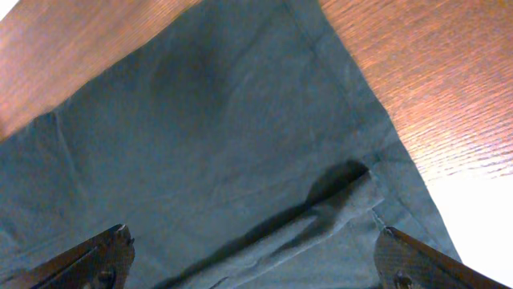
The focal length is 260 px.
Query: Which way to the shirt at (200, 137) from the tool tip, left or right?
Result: Going by the photo, left.
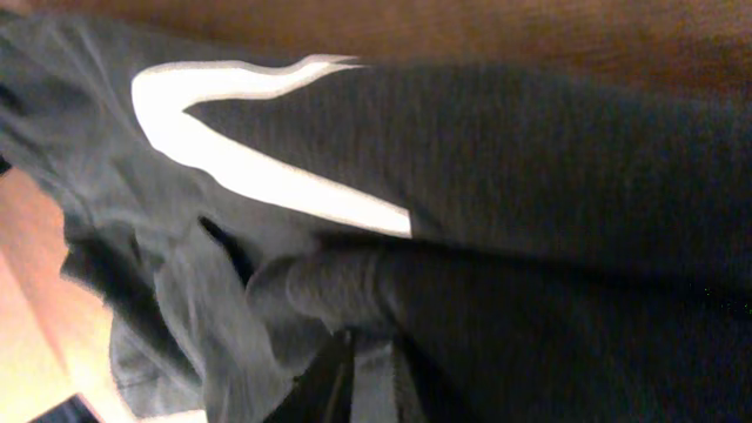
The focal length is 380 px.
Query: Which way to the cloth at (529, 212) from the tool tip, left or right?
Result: Going by the photo, right.
